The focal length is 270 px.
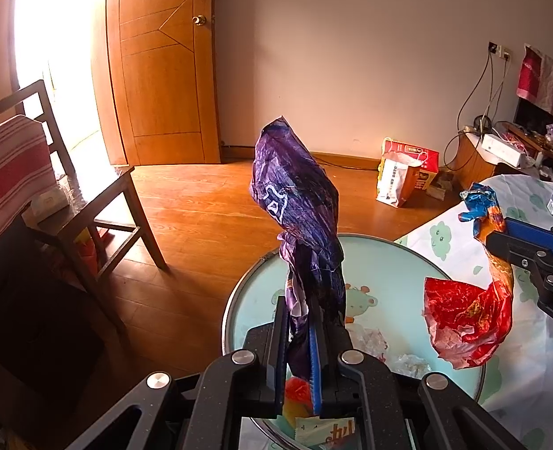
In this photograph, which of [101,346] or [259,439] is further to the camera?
[101,346]

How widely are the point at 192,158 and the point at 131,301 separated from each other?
114.0 centimetres

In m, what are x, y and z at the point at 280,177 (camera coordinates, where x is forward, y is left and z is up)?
(0.151, -0.002, 0.027)

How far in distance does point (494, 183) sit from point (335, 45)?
1.359m

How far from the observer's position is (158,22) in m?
1.218

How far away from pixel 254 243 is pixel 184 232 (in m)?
0.352

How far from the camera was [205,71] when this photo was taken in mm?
1416

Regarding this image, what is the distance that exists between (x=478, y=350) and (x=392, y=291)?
0.487 feet

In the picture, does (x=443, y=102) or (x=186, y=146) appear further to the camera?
(x=186, y=146)

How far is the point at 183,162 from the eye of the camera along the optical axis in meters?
1.821

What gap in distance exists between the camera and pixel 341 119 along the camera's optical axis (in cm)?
159.7

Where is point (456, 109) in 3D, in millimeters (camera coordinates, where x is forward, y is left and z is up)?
(1345, -1121, 752)

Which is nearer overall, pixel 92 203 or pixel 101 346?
pixel 92 203

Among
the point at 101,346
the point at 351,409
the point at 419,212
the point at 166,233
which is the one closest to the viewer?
the point at 351,409

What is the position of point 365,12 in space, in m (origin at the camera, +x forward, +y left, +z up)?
(1.149, -0.474, 1.222)

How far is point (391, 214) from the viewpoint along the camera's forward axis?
4.446ft

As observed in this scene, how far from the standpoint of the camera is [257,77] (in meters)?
1.520

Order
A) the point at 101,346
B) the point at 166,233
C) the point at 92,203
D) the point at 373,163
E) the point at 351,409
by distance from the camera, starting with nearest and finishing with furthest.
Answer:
the point at 351,409
the point at 92,203
the point at 101,346
the point at 166,233
the point at 373,163

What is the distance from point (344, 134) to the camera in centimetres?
165.2

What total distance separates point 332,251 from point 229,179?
5.130 ft

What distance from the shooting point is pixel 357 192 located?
4.969 feet

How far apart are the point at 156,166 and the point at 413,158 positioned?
169.6cm

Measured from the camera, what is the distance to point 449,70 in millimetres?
1215
